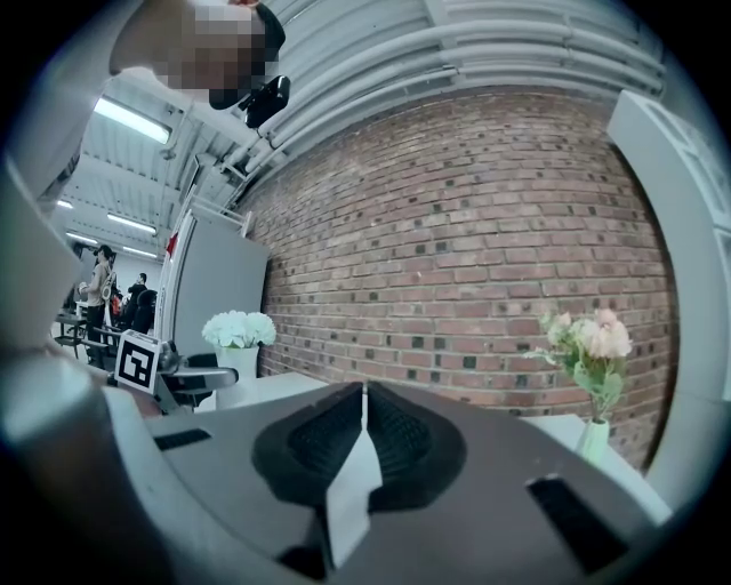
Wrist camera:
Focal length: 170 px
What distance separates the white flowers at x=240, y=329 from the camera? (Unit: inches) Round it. Maybe 9 in.
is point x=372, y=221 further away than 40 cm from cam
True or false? true
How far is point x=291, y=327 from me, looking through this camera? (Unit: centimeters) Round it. It's 92 cm away.
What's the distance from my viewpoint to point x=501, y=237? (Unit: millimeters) Roughly 498 mm from the viewpoint.
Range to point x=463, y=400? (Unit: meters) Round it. I'd say 0.48 m.
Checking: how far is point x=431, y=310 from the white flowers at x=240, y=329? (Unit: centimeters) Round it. 55 cm or so.
